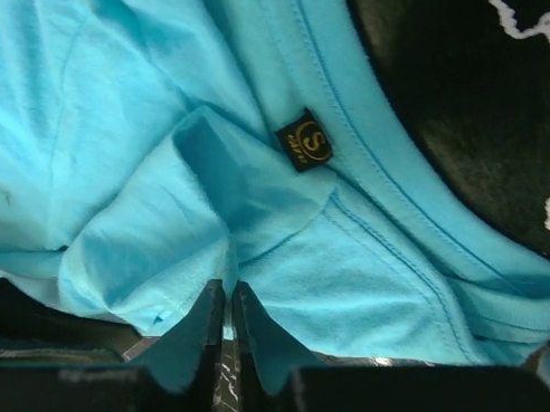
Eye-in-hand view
Input: If the robot kept only the left half of the image, would the part of the turquoise t-shirt at [97, 162] still be visible?
Output: Yes
Input: If the image were cropped to keep only x < width / 2, would the part of the turquoise t-shirt at [97, 162] be cut out?
Output: No
